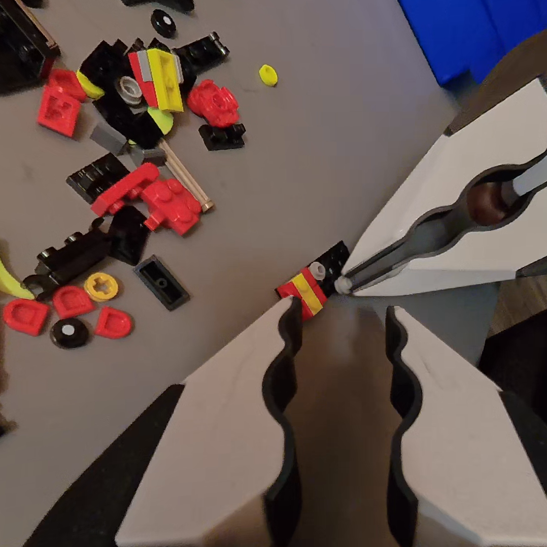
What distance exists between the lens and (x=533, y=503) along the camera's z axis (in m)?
0.056

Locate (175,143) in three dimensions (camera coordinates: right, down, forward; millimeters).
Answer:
(-31, -42, 160)

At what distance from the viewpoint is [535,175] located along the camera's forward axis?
0.176 metres

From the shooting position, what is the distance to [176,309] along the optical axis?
137 mm

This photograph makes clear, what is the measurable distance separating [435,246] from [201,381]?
0.668ft

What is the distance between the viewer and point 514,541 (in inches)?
2.00

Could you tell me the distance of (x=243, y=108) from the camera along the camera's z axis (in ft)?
0.613

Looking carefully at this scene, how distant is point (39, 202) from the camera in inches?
5.00

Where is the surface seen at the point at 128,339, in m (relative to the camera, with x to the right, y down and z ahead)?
(-0.040, 0.021, 0.125)

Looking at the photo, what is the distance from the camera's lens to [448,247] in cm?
15.3

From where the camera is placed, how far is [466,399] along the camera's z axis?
8.1cm

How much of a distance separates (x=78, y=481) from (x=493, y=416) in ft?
0.262

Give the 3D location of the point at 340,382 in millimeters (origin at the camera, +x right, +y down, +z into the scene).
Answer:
(28, 47, 166)

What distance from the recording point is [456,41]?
304 millimetres
